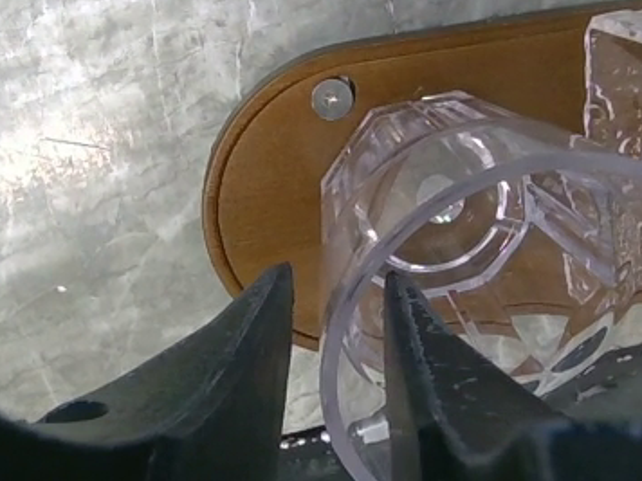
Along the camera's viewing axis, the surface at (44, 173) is 22.4 cm out.
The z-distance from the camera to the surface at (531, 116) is 20.4 cm.
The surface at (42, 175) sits 22.4 cm from the camera.
